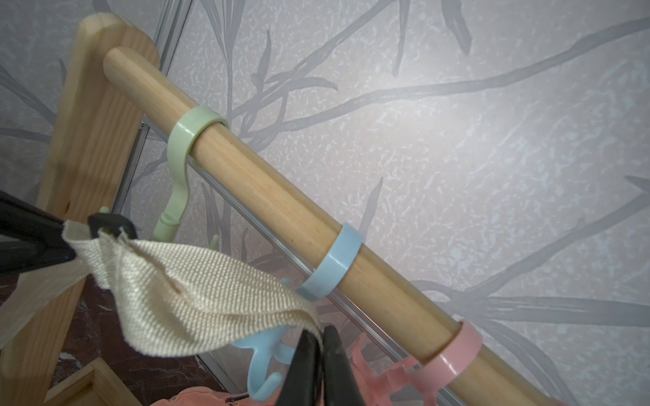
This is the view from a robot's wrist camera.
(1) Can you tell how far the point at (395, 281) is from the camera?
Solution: roughly 12.3cm
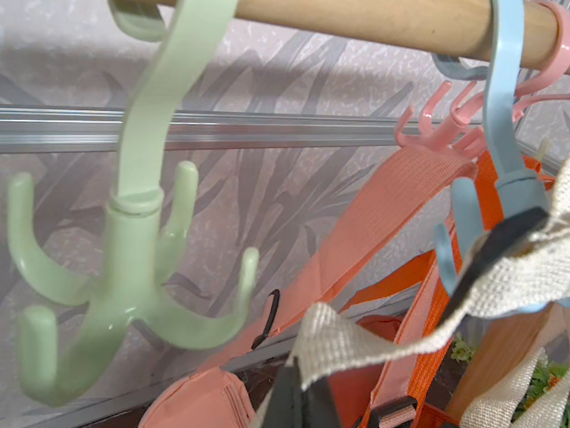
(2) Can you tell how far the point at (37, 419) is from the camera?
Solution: roughly 57.6cm
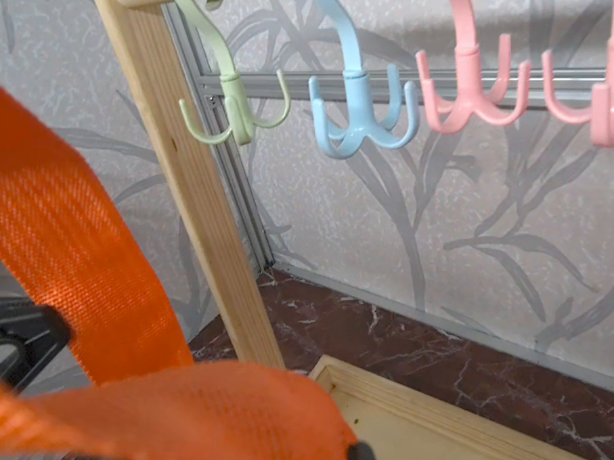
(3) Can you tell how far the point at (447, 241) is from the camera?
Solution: roughly 69.4cm
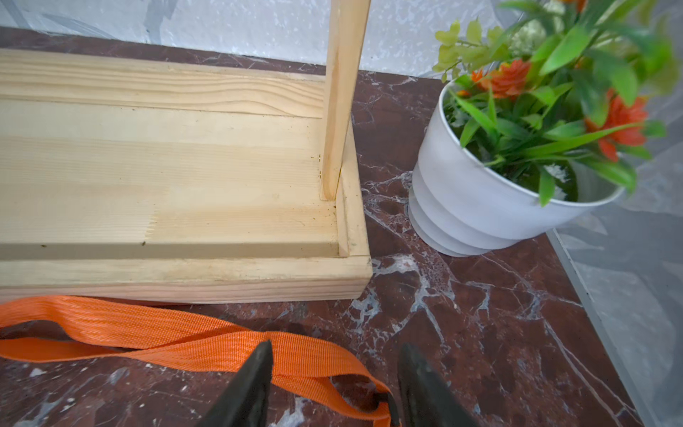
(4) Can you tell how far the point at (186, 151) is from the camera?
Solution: roughly 26.8cm
